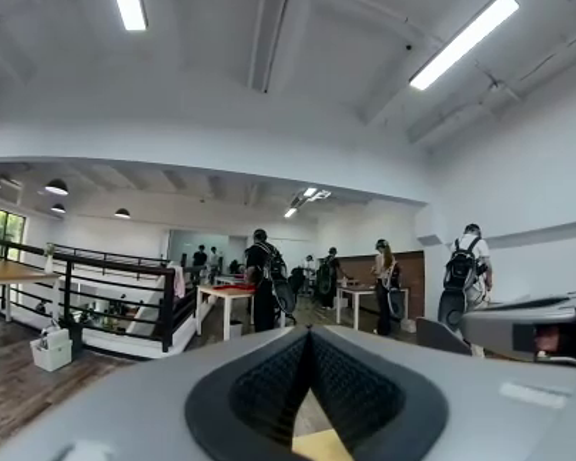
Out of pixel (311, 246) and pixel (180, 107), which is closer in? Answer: Pixel (180, 107)
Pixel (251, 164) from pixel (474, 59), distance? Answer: Around 2.62 m
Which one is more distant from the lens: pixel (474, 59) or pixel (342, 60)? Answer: Pixel (342, 60)
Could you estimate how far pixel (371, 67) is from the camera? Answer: Around 2.08 m
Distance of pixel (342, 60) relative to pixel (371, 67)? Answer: Around 0.36 m
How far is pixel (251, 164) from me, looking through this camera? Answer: Around 2.36 m
